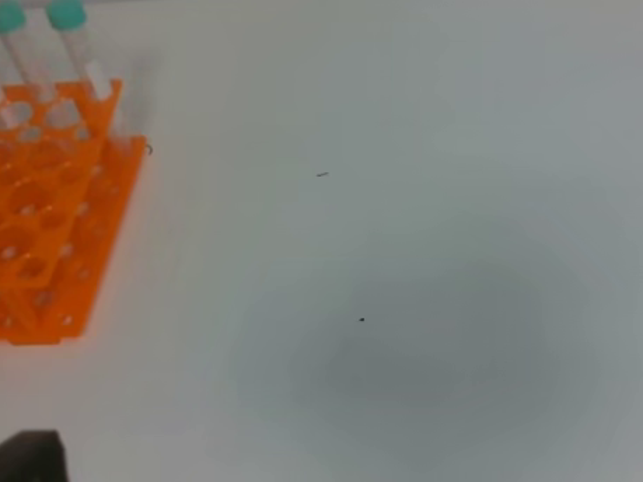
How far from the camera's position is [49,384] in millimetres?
473

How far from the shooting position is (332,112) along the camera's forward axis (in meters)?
0.604

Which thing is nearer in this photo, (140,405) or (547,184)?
(140,405)

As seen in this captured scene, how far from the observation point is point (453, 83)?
23.99 inches

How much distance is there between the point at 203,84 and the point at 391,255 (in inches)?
8.98

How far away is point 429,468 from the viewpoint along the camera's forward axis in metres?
0.408

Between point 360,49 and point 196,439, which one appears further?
point 360,49

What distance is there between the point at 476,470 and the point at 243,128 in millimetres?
306

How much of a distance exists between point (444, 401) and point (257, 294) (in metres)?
0.132

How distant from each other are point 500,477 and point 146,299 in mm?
231

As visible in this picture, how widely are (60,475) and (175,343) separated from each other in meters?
0.367

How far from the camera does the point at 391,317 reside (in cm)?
47.3

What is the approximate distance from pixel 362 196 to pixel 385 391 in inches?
5.84

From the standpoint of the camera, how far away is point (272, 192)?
555 millimetres

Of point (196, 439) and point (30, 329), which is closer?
point (196, 439)

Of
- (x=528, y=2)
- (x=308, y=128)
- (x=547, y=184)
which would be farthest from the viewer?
(x=528, y=2)

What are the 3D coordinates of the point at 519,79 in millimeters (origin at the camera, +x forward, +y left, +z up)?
(604, -141, 116)

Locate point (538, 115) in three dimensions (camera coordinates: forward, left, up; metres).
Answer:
(0.574, -0.148, 0.085)

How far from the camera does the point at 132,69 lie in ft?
2.190

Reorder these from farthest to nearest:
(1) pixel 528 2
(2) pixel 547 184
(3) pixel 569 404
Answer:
(1) pixel 528 2 > (2) pixel 547 184 > (3) pixel 569 404

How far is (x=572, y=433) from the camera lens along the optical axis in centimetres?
41.0

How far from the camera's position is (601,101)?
57.6cm

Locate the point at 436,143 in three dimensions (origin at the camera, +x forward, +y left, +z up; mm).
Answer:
(568, -77, 66)
